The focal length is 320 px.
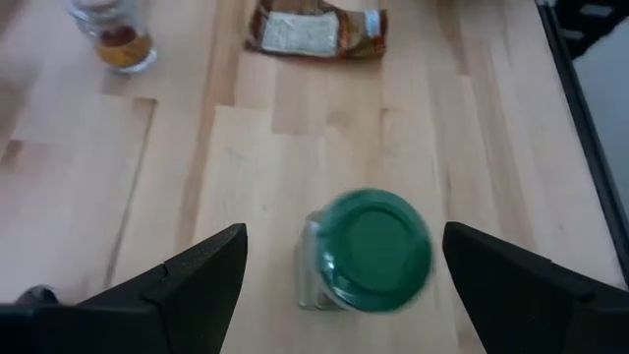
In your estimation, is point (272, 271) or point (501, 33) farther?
point (501, 33)

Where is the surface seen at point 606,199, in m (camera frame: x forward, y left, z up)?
(0.265, -0.243, -0.016)

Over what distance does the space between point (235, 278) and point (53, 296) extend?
0.147 metres

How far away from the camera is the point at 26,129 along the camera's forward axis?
0.220 m

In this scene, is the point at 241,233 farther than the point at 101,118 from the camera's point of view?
No

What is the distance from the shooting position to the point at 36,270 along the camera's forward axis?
0.189 meters

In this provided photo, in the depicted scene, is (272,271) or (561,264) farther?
(561,264)

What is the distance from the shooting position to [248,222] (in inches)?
8.55

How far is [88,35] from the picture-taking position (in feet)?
0.715

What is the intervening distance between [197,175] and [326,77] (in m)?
0.134

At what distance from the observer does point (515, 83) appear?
300 millimetres

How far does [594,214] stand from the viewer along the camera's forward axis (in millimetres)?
257

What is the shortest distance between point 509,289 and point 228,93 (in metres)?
0.232

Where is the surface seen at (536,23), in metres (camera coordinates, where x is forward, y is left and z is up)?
(0.336, -0.234, 0.168)

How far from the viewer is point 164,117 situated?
0.237m

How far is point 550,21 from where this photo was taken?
34.0cm

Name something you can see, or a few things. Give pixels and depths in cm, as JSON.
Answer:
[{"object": "green lid", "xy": [378, 251], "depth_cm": 11.2}]

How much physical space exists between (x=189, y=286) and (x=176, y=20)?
0.907 feet
